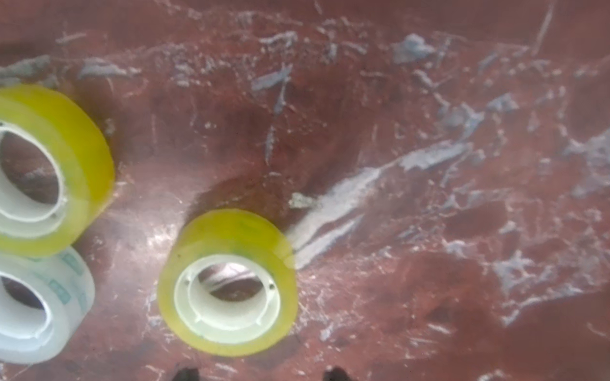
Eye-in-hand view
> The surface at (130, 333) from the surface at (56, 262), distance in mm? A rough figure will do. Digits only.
45
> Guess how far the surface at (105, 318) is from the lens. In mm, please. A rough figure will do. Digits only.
127
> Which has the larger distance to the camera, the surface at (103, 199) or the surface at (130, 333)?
surface at (130, 333)
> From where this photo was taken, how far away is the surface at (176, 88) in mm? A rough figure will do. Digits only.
97
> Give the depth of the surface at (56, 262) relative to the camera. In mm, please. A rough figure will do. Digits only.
105
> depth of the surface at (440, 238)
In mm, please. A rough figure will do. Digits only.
127
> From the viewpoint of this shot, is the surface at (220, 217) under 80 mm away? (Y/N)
N.
